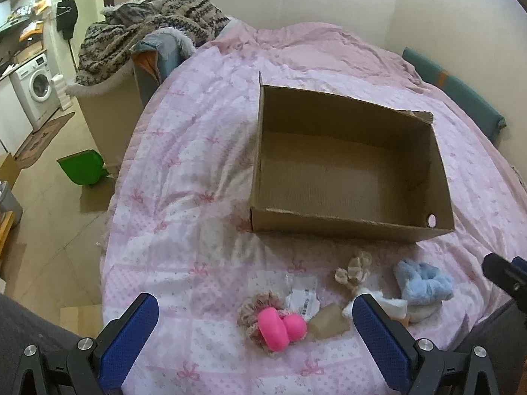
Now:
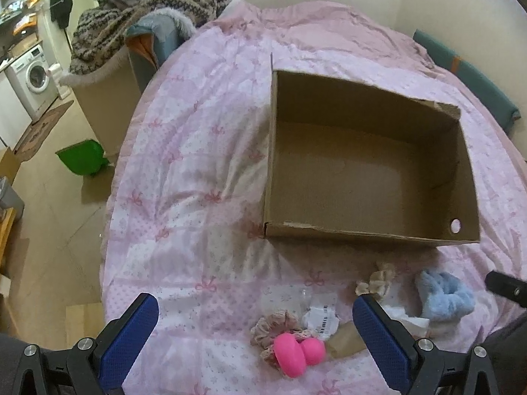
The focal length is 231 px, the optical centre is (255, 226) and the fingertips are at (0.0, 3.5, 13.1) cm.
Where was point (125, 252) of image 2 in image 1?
[124, 243]
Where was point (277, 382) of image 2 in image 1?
[262, 360]
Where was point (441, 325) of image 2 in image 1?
[422, 309]
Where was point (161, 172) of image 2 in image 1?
[161, 175]
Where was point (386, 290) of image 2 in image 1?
[363, 276]
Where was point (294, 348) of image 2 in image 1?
[276, 322]
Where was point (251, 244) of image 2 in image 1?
[240, 236]
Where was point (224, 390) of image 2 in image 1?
[211, 367]
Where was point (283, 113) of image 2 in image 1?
[269, 123]
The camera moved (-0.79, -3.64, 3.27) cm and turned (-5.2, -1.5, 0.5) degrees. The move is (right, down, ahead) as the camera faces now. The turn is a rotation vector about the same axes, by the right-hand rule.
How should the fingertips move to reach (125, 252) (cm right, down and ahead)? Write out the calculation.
Match in image 1: (124, 243)
Lens distortion: large, but it has little effect on this depth
Without the rotation = (124, 243) rotated by (5.2, 1.5, -0.5) degrees = (132, 223)
Shift in y = 223 - 252 = -29 px
Pixels from centre = 223 - 226 = -3 px
Depth = (focal length * move down - pixels from centre * move ahead) / shift = (231 * (-3.64) - (-3) * 3.27) / (-29) = (-840.84 - (-9.81)) / (-29) = -831.03 / (-29) = 28.7 cm
Right of the camera ~ -18.5 cm
Down from the camera ~ 3.6 cm
From the fingertips = (right, down, depth) - fingertips = (-18.5, 3.6, 28.7) - (0.0, 3.5, 13.1) = (-18.5, 0.1, 15.6) cm
Between the fingers? no
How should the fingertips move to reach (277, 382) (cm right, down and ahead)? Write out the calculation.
Match in image 1: (262, 360)
Lens distortion: too large to triangulate
Depth by eye ~ 19.5 cm
Right of the camera ~ 2.2 cm
Down from the camera ~ 15.8 cm
From the fingertips = (right, down, depth) - fingertips = (2.2, 15.8, 19.5) - (0.0, 3.5, 13.1) = (2.2, 12.3, 6.4) cm
Between the fingers? no
